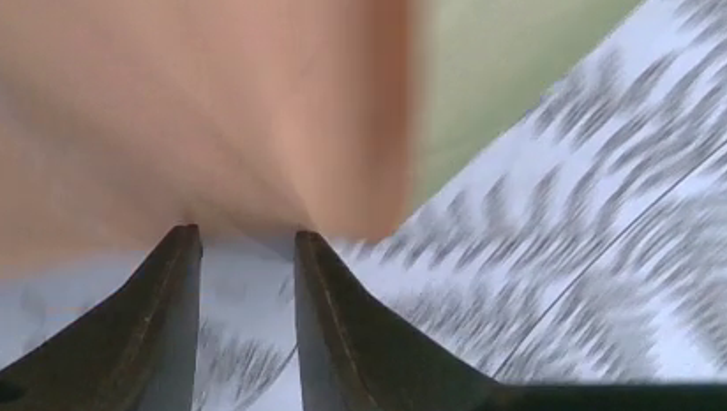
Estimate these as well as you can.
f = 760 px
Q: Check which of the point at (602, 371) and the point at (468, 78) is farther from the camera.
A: The point at (602, 371)
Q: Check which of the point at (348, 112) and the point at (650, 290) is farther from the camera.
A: The point at (650, 290)
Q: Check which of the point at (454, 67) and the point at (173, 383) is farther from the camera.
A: The point at (454, 67)
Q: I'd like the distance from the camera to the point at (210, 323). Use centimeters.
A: Roughly 16.2 centimetres
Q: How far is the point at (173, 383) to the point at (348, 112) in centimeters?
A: Roughly 5.6 centimetres
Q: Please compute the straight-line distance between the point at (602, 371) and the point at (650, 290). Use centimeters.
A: Roughly 2.4 centimetres
